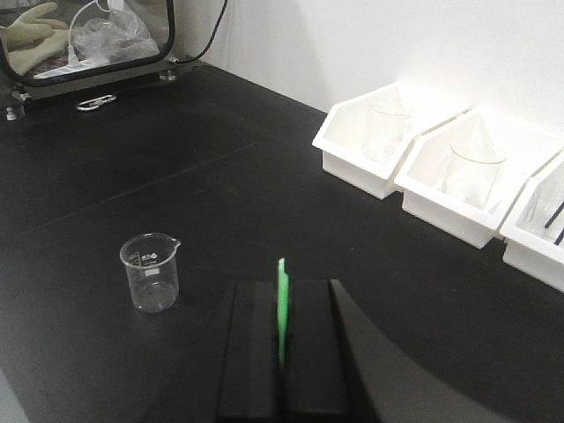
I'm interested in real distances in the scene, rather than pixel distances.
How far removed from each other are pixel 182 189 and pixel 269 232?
0.573 ft

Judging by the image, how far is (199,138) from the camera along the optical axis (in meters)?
0.850

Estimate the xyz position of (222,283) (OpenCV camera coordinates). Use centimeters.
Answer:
(-7.3, 10.4, 53.6)

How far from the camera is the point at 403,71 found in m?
0.826

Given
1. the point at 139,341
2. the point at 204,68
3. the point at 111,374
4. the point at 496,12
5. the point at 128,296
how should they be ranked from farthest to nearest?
the point at 204,68, the point at 496,12, the point at 128,296, the point at 139,341, the point at 111,374

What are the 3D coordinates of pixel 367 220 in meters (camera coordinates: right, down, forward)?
(0.129, 0.033, 0.657)

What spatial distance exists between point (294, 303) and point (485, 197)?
0.591 meters

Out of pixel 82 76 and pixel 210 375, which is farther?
pixel 82 76

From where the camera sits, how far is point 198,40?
1208 millimetres

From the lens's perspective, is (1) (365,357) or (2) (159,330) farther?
(2) (159,330)

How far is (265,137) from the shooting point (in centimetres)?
87.2

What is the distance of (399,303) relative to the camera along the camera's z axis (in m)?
0.525

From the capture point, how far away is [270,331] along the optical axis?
93mm

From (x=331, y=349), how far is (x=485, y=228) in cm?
56.5

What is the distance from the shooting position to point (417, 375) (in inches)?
2.99

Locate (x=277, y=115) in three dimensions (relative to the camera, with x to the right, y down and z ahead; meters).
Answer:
(-0.010, -0.187, 0.964)

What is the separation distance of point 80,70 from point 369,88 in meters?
0.612

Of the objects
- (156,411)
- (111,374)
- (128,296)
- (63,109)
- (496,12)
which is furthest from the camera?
(63,109)

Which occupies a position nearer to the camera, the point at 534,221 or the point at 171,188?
the point at 534,221

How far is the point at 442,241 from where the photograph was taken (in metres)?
0.625

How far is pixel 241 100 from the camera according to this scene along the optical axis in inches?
40.29

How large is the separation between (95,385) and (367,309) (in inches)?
11.69

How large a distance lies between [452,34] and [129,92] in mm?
705
